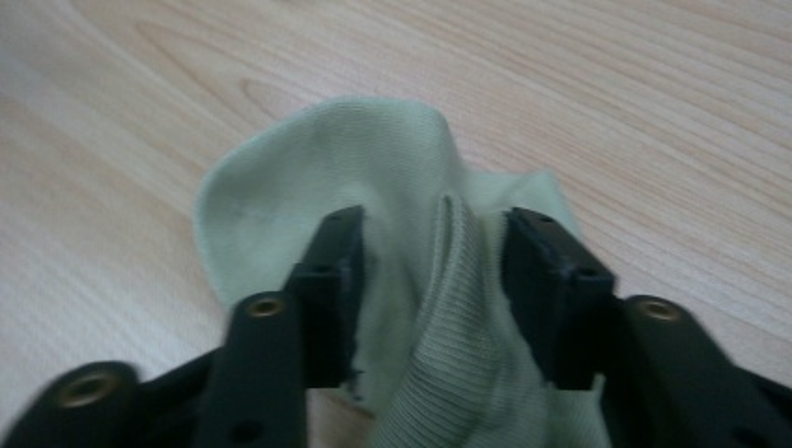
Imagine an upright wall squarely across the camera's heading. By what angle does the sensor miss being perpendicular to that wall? ~23 degrees
